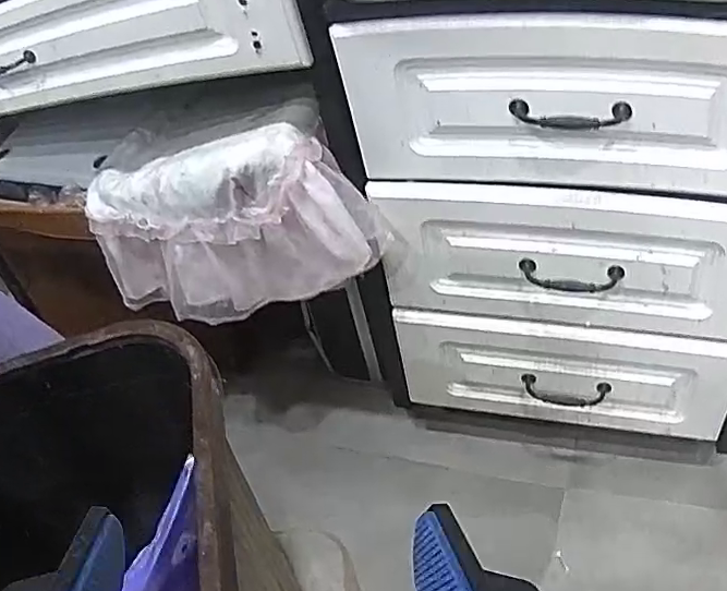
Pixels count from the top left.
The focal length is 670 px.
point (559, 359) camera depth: 0.77 m
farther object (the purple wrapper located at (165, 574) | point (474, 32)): point (474, 32)
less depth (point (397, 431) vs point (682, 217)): point (682, 217)
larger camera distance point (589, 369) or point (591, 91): point (589, 369)
